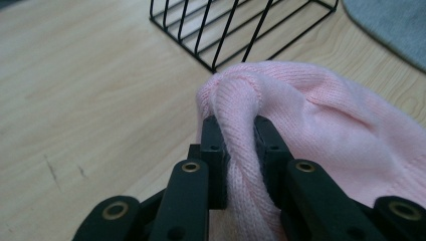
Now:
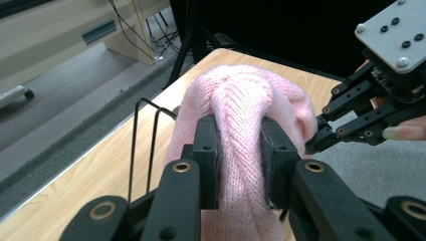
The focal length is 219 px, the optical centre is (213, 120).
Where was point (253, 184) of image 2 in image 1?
moved
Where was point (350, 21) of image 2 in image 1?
out of view
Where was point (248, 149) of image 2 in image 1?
moved
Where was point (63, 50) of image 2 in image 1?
out of view
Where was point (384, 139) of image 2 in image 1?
out of view
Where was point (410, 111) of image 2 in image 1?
out of view
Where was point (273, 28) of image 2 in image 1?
out of view
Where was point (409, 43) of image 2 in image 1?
out of view
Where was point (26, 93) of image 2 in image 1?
out of view
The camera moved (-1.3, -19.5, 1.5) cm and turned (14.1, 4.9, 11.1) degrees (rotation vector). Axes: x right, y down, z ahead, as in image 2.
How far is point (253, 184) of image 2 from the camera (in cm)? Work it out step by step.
In image 1: it moved, so can't triangulate
Estimated depth: about 8.2 cm
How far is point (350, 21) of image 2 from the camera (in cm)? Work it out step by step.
In image 1: out of view, so can't triangulate
Estimated depth: about 106.2 cm
